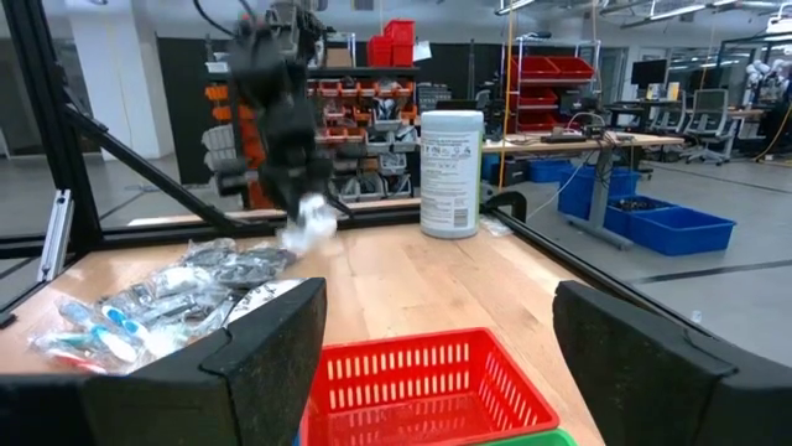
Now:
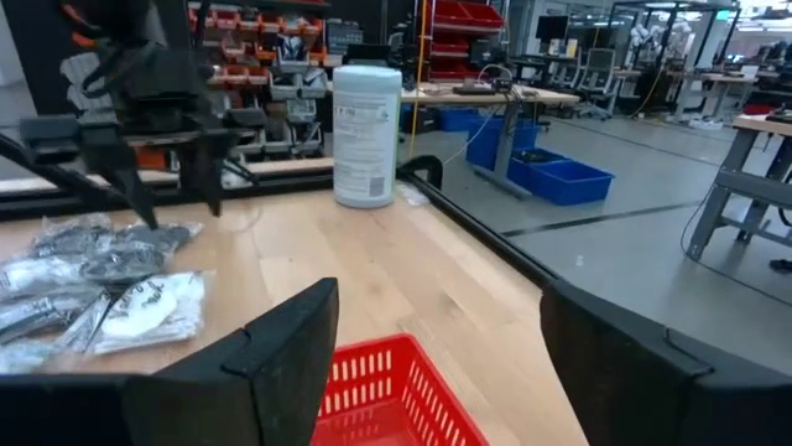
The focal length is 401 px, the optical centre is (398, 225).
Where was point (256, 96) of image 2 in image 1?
[352, 154]
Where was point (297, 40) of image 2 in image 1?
[390, 101]
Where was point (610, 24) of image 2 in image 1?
[720, 64]
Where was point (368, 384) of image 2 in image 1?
[446, 374]
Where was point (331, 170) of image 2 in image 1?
[418, 206]
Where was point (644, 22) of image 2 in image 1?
[763, 58]
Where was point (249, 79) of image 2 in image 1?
[347, 138]
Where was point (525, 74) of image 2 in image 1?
[621, 122]
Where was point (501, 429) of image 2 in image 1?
[580, 429]
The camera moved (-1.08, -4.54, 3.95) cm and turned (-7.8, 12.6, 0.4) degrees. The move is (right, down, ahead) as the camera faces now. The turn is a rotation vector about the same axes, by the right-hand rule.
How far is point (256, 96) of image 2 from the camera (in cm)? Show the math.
Same point in image 1: (352, 154)
Lens distortion: small
With the camera's turn undone = (352, 154) rotated by (7.8, -12.6, -0.4) degrees = (254, 91)
Shift in y = 91 − 96 = -5 px, too small to triangulate
Estimated depth ≈ 213.5 cm
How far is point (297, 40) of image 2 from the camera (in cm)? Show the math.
Same point in image 1: (390, 101)
Lens distortion: small
With the camera's turn undone = (390, 101) rotated by (7.8, -12.6, -0.4) degrees = (296, 33)
Shift in y = 33 − 40 = -7 px, too small to triangulate
Estimated depth ≈ 201.4 cm
